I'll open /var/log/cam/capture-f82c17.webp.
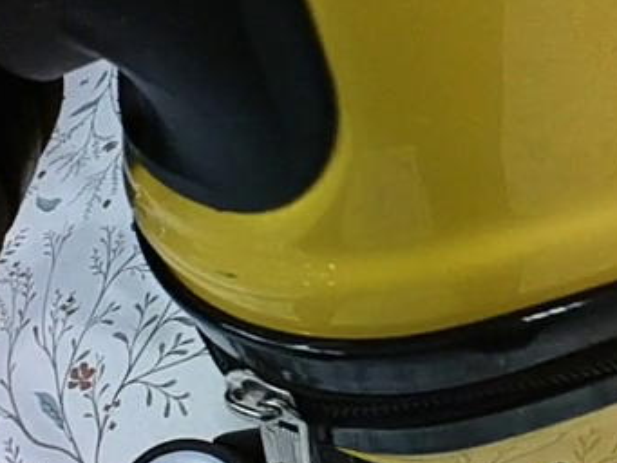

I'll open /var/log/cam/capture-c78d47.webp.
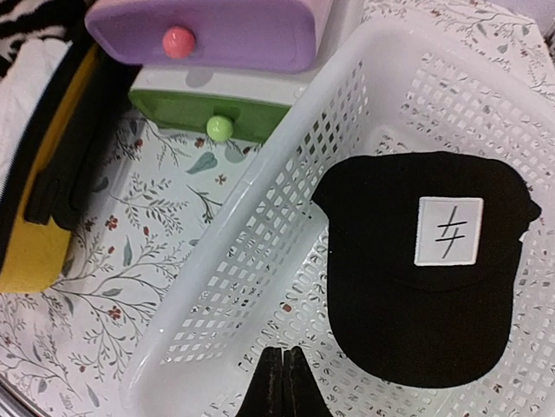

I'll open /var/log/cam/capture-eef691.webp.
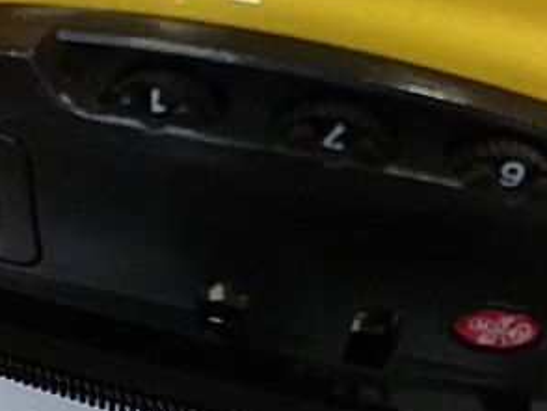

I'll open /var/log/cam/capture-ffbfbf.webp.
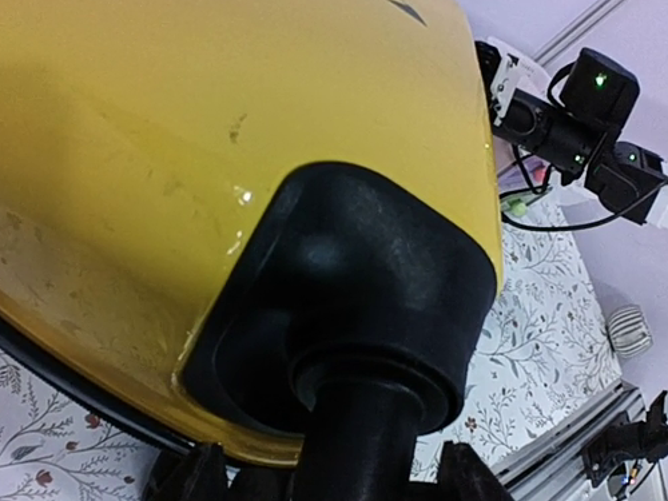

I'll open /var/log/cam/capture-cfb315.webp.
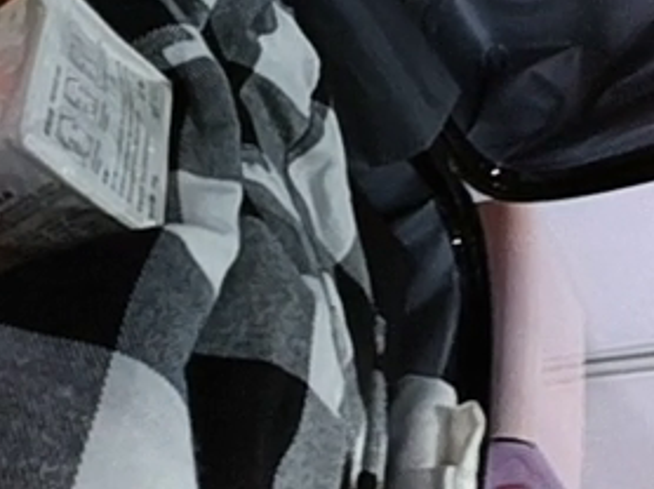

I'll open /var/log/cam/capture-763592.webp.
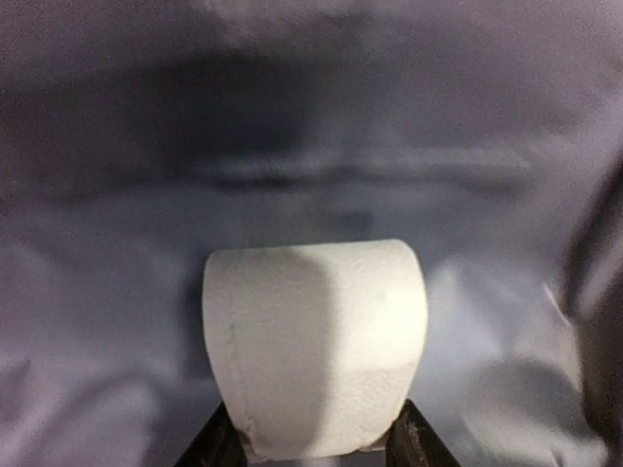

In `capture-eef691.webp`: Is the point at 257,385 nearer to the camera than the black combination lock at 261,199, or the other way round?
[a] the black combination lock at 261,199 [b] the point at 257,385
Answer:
[a]
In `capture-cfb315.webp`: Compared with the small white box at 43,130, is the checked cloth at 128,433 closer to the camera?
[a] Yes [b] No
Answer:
[a]
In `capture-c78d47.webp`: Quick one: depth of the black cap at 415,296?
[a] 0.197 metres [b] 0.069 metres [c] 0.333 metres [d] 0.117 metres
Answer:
[a]
